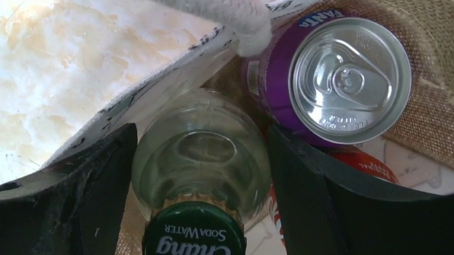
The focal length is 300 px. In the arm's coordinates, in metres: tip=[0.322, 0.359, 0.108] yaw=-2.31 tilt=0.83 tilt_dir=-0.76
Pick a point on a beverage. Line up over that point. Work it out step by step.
Beverage: at (203, 176)
Spot straight below the gripper: (202, 129)
Gap right in the picture ~ 0.000 m
Gap up in the picture ~ -0.010 m
Picture right, in the arm's axes = (cos(yaw), sin(yaw)) = (cos(-2.31), sin(-2.31)) = (-0.674, -0.739)
Picture up, in the arm's axes = (-sin(yaw), cos(yaw)) = (0.739, -0.674)
Move = gap right * picture right + gap up * picture up = 0.000 * (-0.674, -0.739) + (-0.010) * (0.739, -0.674) = (-0.007, 0.007) m
New position = tip + move = (0.322, 0.359) + (-0.007, 0.007) = (0.315, 0.366) m
Distance to move = sqrt((-0.007)**2 + 0.007**2) = 0.010 m
Lined up to begin with (within 0.02 m)? 0.010 < 0.02, so yes
